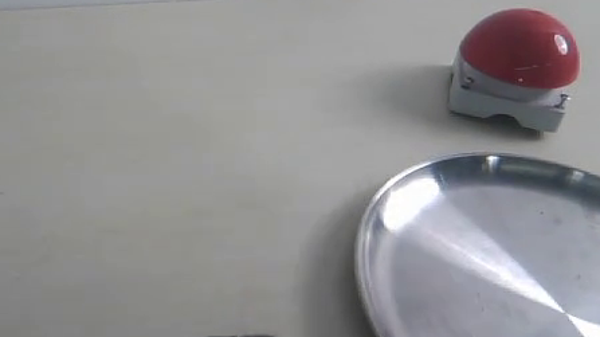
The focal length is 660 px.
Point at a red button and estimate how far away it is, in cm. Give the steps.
Location: (518, 49)
Edge pixels: (505, 116), (528, 9)
Apparent span = sqrt((528 - 505)^2 + (116 - 9)^2) = 109 px
True span ≈ 8.7 cm
Distance = focal length * true span / apparent span = 660 * 8.7 / 109 = 52.7 cm
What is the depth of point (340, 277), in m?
0.40
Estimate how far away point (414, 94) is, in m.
0.55
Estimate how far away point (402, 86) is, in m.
0.56
